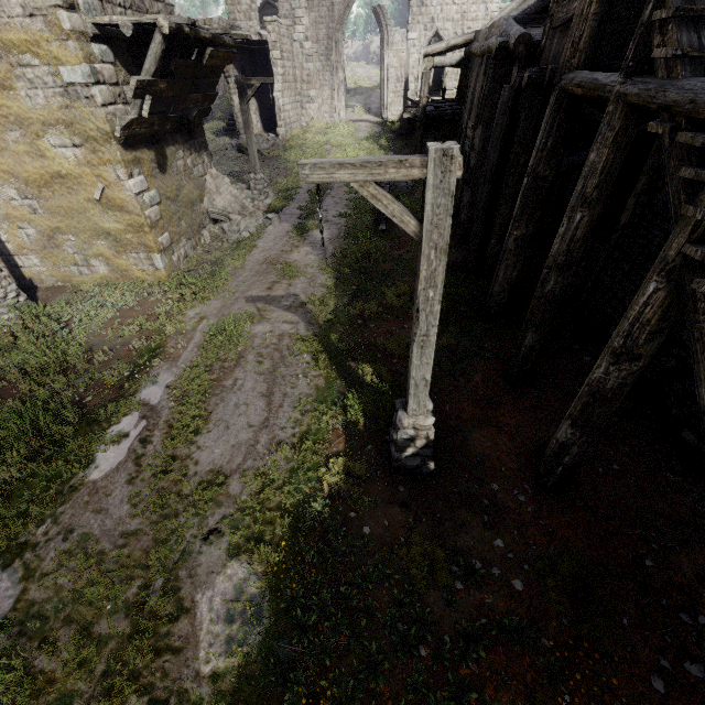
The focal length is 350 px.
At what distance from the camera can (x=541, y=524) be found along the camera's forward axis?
17.2 ft

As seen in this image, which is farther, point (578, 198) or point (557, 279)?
point (557, 279)

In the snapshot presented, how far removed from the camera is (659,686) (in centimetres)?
377

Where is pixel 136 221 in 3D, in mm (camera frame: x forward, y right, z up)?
(10406, -6390, 3854)

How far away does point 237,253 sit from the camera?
12680mm

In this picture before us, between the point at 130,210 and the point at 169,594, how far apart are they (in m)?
10.0

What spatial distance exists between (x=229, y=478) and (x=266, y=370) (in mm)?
2667

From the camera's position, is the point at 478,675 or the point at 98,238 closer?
the point at 478,675

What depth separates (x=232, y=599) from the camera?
15.1ft

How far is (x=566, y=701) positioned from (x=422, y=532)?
2.21 m

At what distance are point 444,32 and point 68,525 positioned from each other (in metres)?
34.0

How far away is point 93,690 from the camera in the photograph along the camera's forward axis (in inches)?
156

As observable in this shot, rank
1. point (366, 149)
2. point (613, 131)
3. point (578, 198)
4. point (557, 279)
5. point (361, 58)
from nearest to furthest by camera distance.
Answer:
point (613, 131) < point (578, 198) < point (557, 279) < point (366, 149) < point (361, 58)

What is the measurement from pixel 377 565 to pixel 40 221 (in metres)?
13.1

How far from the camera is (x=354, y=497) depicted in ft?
18.5

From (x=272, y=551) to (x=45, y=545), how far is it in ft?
11.2

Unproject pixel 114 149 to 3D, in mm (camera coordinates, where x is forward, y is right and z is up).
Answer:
(9250, -6258, 5333)

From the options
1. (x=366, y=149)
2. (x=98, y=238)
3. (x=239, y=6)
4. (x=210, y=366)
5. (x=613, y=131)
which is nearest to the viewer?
(x=613, y=131)

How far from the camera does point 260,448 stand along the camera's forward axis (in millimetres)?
6332

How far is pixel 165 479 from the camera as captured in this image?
6.01 metres

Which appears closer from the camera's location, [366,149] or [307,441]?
[307,441]

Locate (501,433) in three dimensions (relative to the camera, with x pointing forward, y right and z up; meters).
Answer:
(6.55, 2.78, -1.51)

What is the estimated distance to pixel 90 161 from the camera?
9461mm
